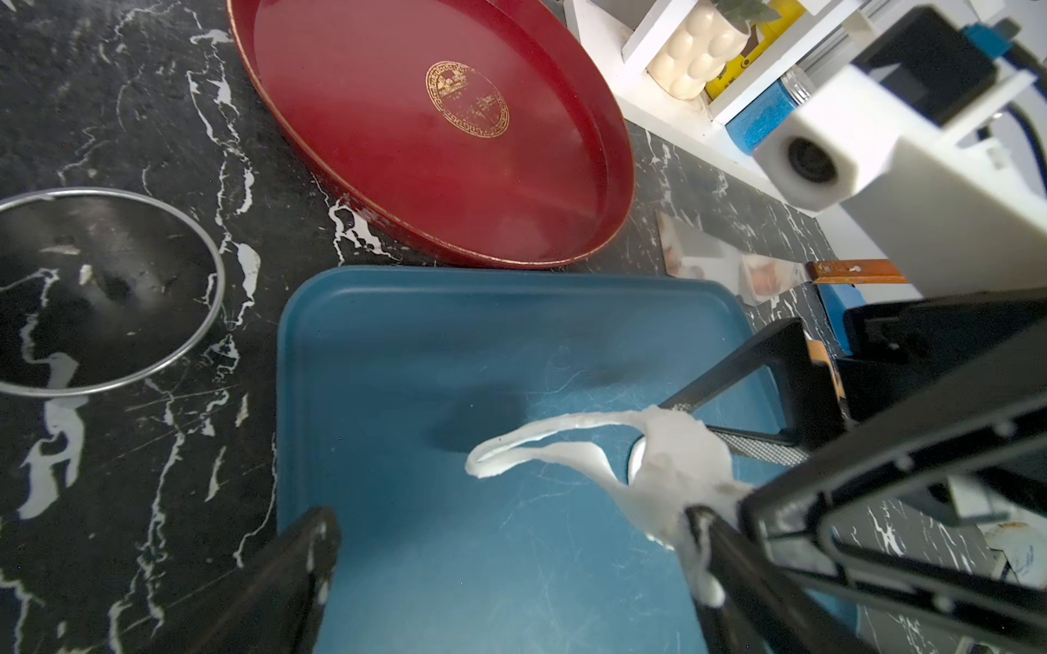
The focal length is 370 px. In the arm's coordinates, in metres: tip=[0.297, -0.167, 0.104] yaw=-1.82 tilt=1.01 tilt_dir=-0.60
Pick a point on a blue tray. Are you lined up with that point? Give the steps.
Blue tray: pixel (423, 359)
Going straight down, the gripper lands at: (415, 518)
Offset right in the picture ≈ -0.004 m
Offset up in the picture ≈ 0.072 m
Picture right, in the arm's axes = (cos(yaw), sin(yaw)) = (cos(-1.82), sin(-1.82)) = (-0.247, -0.969)
Picture up, in the arm's axes = (-sin(yaw), cos(yaw)) = (0.969, -0.247)
Move = offset right × picture right + offset up × picture up = -0.004 × (-0.247, -0.969) + 0.072 × (0.969, -0.247) = (0.071, -0.014) m
Goal = tip + move = (0.297, -0.167) + (0.071, -0.014) = (0.368, -0.181) m
Length of the move = √(0.071² + (-0.014)²) = 0.072 m
Lined up (within 0.02 m)? 0.072 ≥ 0.02, so no
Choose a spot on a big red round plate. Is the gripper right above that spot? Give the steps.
Big red round plate: pixel (445, 105)
Going straight down, the gripper lands at: (415, 518)
Offset right in the picture ≈ -0.008 m (as if seen from straight overhead; perspective puts the point's pixel right of the landing spot)
Offset up in the picture ≈ 0.260 m
Picture right, in the arm's axes = (cos(yaw), sin(yaw)) = (cos(-1.82), sin(-1.82)) = (-0.247, -0.969)
Picture up, in the arm's axes = (-sin(yaw), cos(yaw)) = (0.969, -0.247)
Move = offset right × picture right + offset up × picture up = -0.008 × (-0.247, -0.969) + 0.260 × (0.969, -0.247) = (0.254, -0.056) m
Goal = tip + move = (0.297, -0.167) + (0.254, -0.056) = (0.551, -0.223) m
Length of the move = √(0.254² + (-0.056)²) = 0.260 m
Lined up (within 0.02 m)? 0.260 ≥ 0.02, so no
